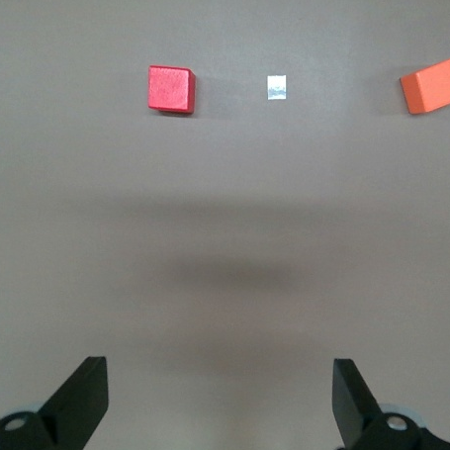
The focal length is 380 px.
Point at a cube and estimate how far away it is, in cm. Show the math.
Location: (432, 88)
Endpoints: (426, 68), (440, 107)
Size in pixels = √((440 - 426)² + (107 - 68)²) = 41 px
Physical size ≈ 4.9 cm
Depth = focal length × physical size / size in pixels = 380 × 4.9 / 41 = 45.4 cm
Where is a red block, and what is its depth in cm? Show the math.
Location: (170, 84)
Endpoints: (170, 111), (172, 68)
Size in pixels = √((172 - 170)² + (111 - 68)²) = 43 px
Physical size ≈ 5.0 cm
Depth = focal length × physical size / size in pixels = 380 × 5.0 / 43 = 44.2 cm
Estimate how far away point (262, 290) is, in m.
0.565
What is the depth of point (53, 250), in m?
0.550
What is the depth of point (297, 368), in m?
0.597
